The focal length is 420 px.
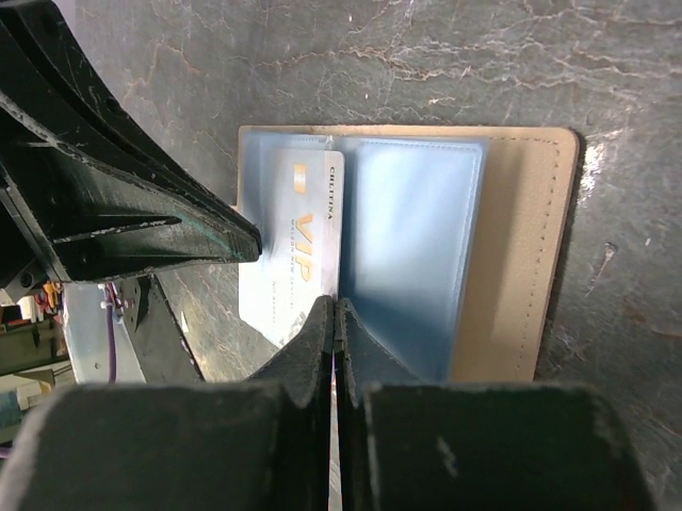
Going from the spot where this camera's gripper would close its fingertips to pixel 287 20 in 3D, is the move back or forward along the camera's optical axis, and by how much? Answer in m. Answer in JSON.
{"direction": "forward", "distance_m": 0.027}

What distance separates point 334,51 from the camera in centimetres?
15.7

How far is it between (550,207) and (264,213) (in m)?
0.123

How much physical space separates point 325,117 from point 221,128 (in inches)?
3.64

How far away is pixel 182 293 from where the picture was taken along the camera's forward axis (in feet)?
1.021

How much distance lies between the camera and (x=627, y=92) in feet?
0.293

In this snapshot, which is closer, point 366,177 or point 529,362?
point 529,362

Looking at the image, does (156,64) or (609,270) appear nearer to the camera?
(609,270)

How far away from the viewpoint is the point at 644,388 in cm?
9.4

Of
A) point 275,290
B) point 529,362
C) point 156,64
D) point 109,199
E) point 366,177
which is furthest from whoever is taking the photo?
point 156,64

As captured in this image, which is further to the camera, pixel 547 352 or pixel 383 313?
pixel 383 313

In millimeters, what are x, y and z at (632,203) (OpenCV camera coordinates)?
(65, -12, 91)

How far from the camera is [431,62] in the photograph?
0.412ft

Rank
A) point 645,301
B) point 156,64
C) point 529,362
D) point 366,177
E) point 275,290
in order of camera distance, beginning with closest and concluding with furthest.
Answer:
point 645,301 < point 529,362 < point 366,177 < point 275,290 < point 156,64

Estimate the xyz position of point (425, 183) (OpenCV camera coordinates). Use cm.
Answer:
(2.5, -2.2, 12.3)

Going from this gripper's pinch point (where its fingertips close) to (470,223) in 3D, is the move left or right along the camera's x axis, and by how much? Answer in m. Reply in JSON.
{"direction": "right", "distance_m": 0.038}

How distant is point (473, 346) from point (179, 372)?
0.274 meters

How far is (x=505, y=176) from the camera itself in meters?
0.111

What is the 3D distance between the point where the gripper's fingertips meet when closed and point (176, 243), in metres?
0.078

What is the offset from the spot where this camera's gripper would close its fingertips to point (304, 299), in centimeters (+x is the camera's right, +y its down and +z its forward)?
(-1.2, 0.0, 2.1)

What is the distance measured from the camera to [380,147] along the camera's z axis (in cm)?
13.6

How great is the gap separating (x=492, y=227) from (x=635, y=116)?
1.61 inches

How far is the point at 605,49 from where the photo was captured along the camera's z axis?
91 millimetres

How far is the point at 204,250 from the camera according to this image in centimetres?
18.1

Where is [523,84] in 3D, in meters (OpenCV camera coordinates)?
(0.047, -0.044, 0.106)

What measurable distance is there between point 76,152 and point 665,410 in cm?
18.3

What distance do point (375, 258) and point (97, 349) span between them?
0.592 m
